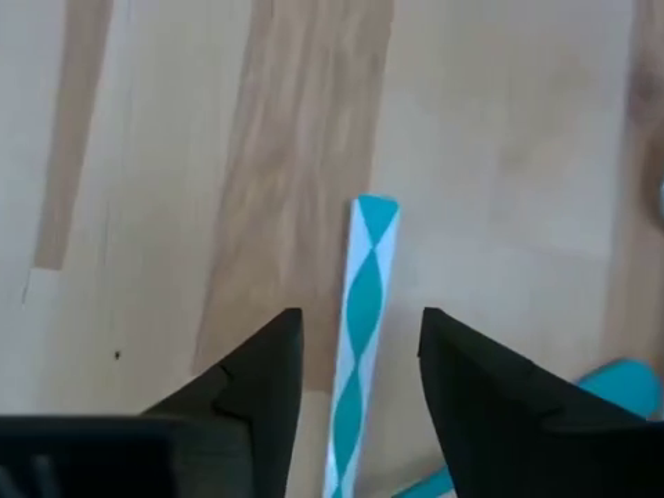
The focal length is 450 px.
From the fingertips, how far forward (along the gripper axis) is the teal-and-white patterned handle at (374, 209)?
4.3 centimetres
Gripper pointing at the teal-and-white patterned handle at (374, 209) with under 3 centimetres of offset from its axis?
yep
